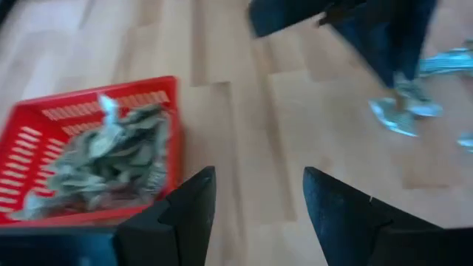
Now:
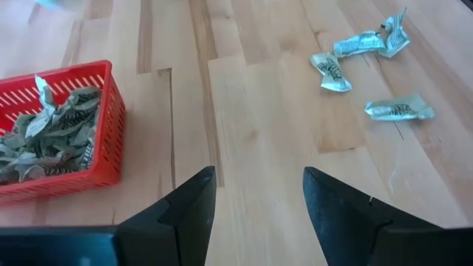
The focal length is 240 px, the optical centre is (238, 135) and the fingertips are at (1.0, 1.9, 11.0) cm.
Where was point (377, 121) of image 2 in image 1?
[469, 152]
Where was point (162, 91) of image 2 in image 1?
[219, 106]
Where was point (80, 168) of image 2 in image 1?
[142, 192]
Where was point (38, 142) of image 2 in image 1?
[98, 161]
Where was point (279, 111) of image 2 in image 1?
[354, 137]
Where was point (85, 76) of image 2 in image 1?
[148, 92]
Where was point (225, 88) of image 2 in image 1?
[288, 106]
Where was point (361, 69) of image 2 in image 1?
[446, 90]
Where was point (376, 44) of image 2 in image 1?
[464, 63]
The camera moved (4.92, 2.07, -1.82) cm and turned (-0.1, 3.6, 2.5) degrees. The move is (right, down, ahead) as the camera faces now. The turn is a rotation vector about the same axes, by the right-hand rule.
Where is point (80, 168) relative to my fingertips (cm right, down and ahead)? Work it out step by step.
Match in image 1: (142, 192)
Lens distortion: small
Without the rotation = (142, 192) rotated by (0.1, -3.6, -2.5) degrees = (127, 198)
Parallax in x = 127 − 80 = 47 px
Pixels from centre = 127 − 238 = -111 px
Depth = (focal length × move right − pixels from centre × move ahead) ÷ parallax = (240 × 4.92 − (-111) × (-1.82)) ÷ 47 = (1180.8 − 202.02) ÷ 47 = 978.78 ÷ 47 = 20.8 cm
Right of the camera = (x − centre x) × depth ÷ focal length = (80 − 238) × 20.8 ÷ 240 = -13.7 cm
Down from the camera = (y − centre y) × depth ÷ focal length = (168 − 135) × 20.8 ÷ 240 = 2.9 cm
Offset = (right, down, depth) − fingertips = (-13.7, 2.9, 20.8) − (1.0, 1.9, 11.0) = (-14.7, 1.0, 9.8) cm
Between the fingers? no
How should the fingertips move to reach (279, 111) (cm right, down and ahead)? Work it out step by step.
Match in image 1: (354, 137)
Lens distortion: small
Without the rotation = (354, 137) rotated by (0.1, -3.6, -2.5) degrees = (336, 132)
Parallax in x = 336 − 279 = 57 px
Pixels from centre = 336 − 238 = 98 px
Depth = (focal length × move right − pixels from centre × move ahead) ÷ parallax = (240 × 4.92 − 98 × (-1.82)) ÷ 57 = (1180.8 − (-178.36)) ÷ 57 = 1359.16 ÷ 57 = 23.8 cm
Right of the camera = (x − centre x) × depth ÷ focal length = (279 − 238) × 23.8 ÷ 240 = 4.1 cm
Down from the camera = (y − centre y) × depth ÷ focal length = (111 − 135) × 23.8 ÷ 240 = -2.4 cm
Offset = (right, down, depth) − fingertips = (4.1, -2.4, 23.8) − (1.0, 1.9, 11.0) = (3.1, -4.3, 12.8) cm
Between the fingers? no
